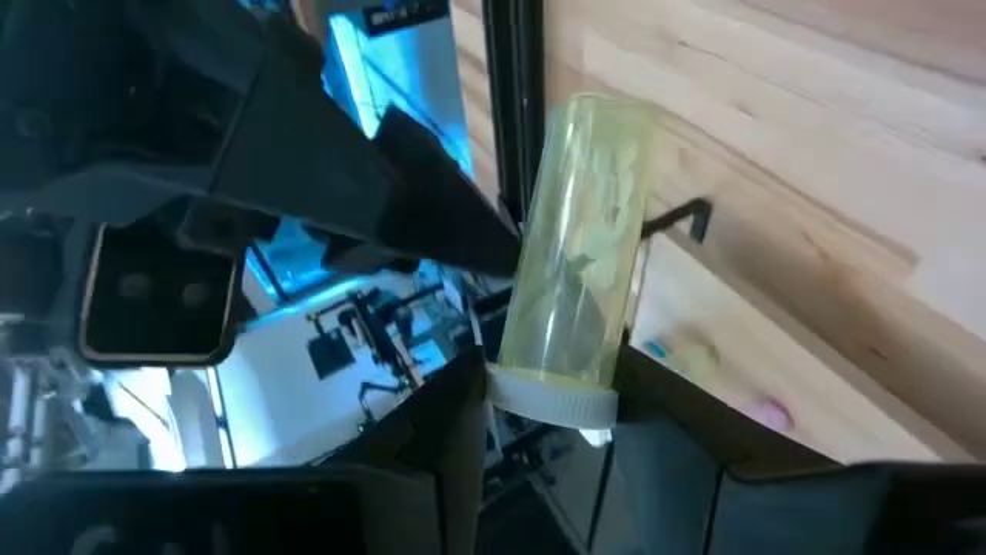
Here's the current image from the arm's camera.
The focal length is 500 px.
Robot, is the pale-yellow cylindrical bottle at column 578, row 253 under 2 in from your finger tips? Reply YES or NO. YES
